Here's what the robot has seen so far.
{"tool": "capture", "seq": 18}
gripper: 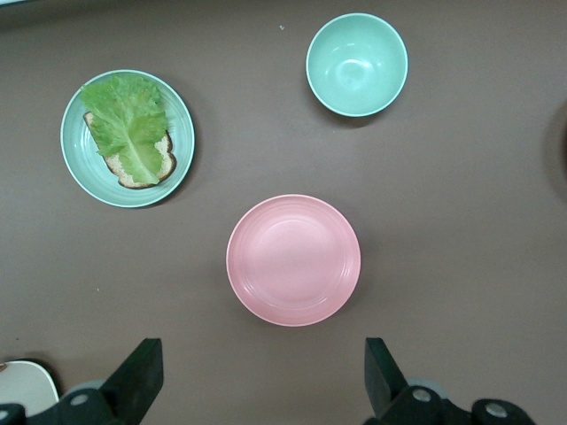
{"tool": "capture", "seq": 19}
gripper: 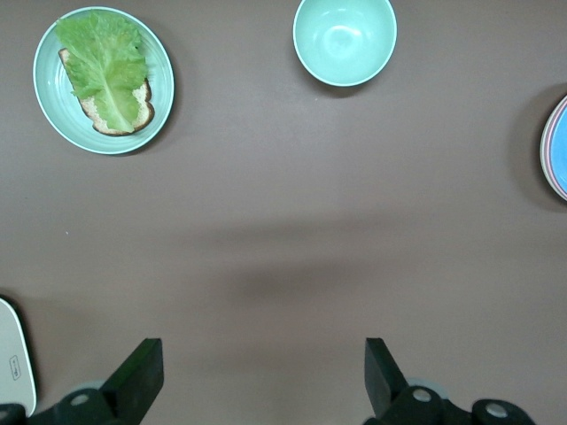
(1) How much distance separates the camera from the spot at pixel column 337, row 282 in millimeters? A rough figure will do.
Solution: 551
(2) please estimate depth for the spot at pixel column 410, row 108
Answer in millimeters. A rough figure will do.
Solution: 505
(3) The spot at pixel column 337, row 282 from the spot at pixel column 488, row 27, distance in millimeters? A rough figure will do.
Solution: 433
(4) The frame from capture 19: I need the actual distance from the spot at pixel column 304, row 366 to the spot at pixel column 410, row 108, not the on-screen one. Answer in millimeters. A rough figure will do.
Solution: 446
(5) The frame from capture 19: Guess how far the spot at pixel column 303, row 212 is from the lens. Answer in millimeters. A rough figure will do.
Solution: 532
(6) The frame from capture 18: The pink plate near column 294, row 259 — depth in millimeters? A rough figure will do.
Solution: 525
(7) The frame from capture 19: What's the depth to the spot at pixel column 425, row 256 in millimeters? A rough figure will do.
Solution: 542
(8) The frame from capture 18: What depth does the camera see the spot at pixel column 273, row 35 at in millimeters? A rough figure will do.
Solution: 502
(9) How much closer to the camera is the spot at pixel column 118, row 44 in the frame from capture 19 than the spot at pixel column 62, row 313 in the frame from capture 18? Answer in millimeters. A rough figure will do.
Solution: 78
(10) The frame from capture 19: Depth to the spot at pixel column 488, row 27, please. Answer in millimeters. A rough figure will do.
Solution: 485
